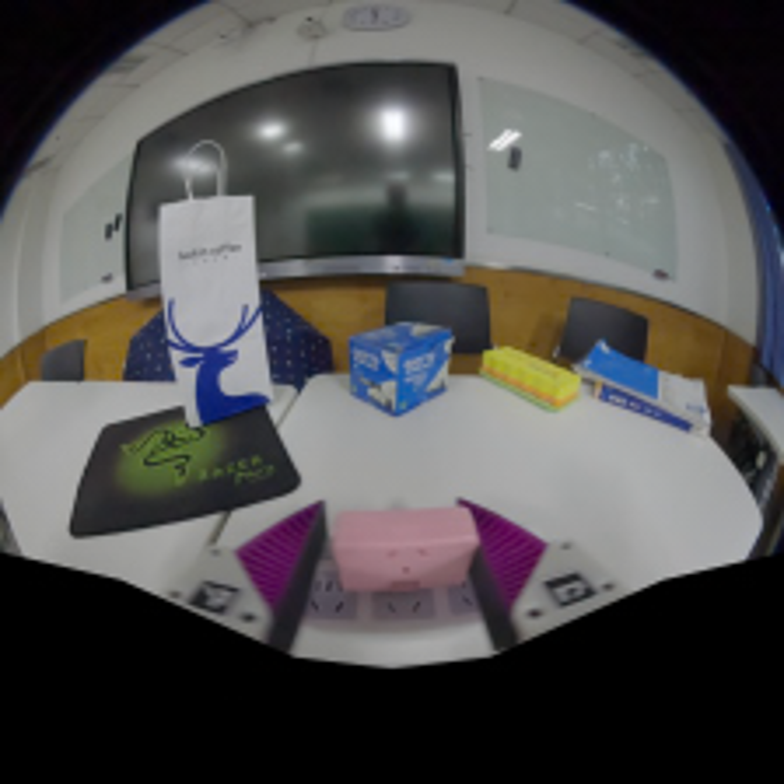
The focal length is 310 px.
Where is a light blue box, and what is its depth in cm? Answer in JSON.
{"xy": [397, 369], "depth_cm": 36.0}
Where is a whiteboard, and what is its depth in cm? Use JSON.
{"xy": [582, 180], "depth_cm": 107.5}
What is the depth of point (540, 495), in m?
0.254
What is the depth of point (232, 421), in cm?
36.1
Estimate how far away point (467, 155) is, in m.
1.084
